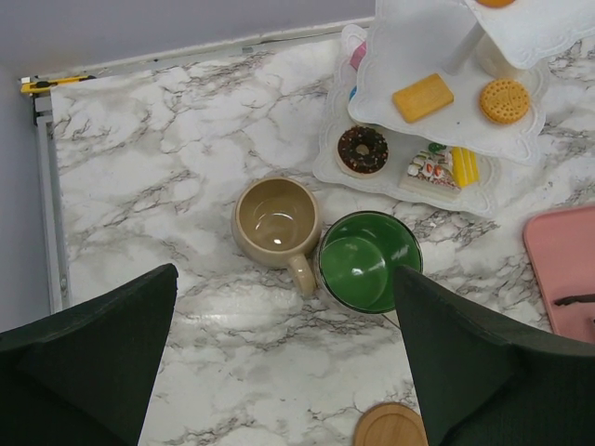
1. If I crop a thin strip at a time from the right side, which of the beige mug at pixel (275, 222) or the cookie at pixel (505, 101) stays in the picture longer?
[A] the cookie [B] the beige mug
B
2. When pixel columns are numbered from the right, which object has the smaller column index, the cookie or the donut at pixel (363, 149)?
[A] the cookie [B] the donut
A
